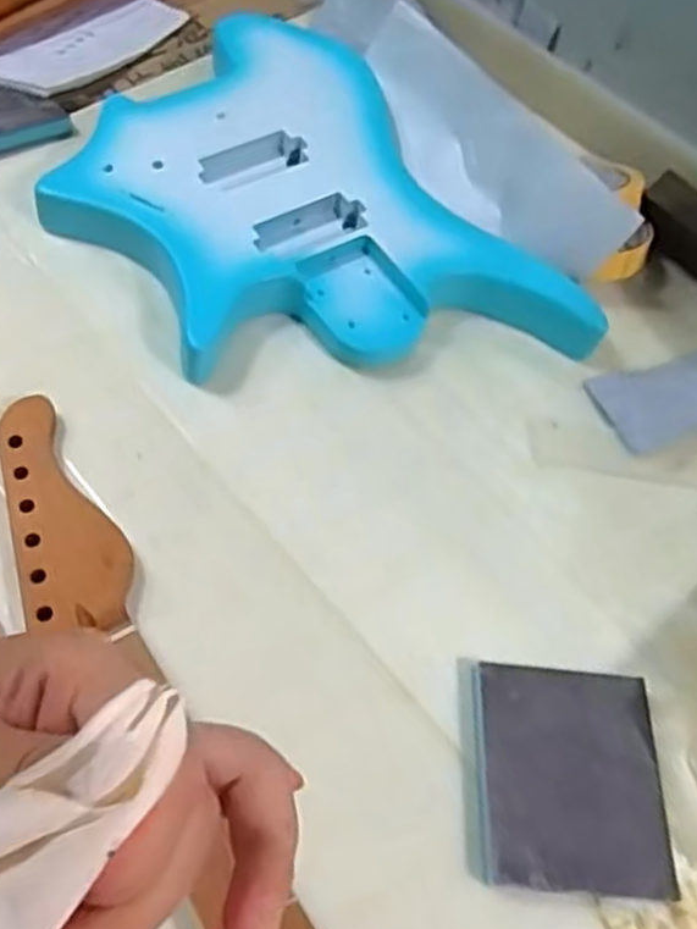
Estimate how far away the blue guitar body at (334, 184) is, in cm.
69.7
